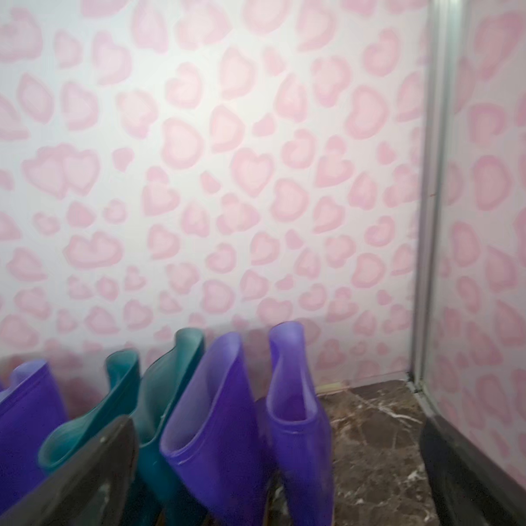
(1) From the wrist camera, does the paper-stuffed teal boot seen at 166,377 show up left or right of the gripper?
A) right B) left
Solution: B
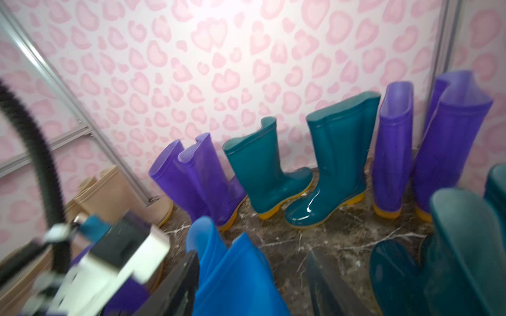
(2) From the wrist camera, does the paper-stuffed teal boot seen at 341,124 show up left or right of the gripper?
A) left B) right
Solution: B
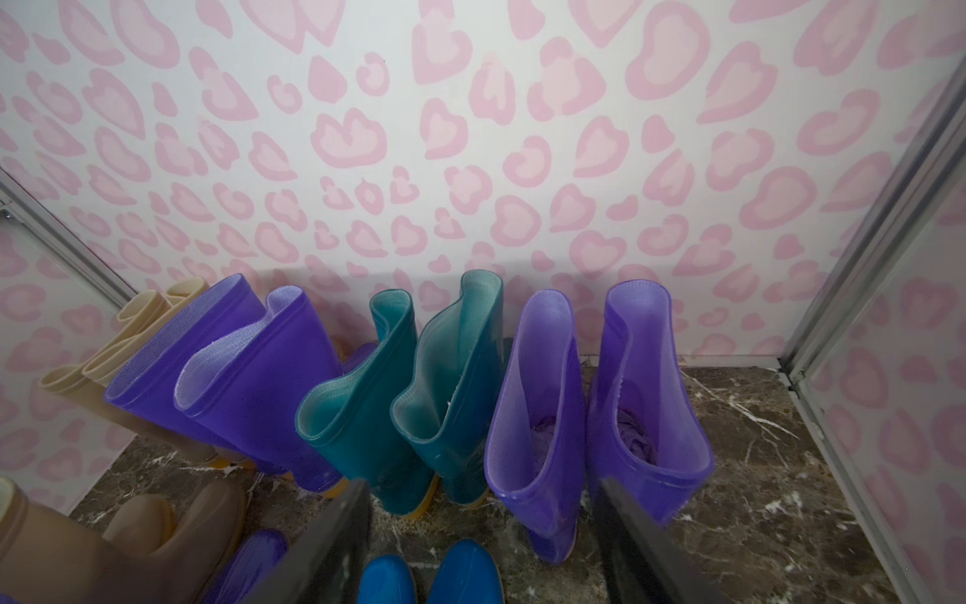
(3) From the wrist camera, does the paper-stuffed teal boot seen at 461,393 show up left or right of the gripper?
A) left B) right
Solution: A
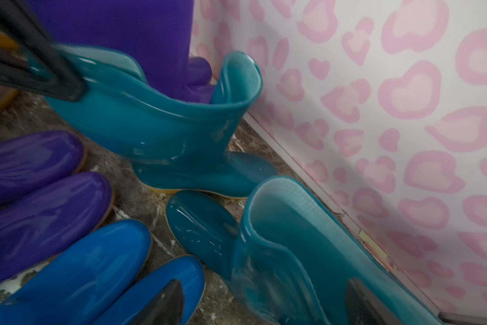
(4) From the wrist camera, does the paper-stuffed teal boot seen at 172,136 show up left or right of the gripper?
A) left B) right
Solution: A
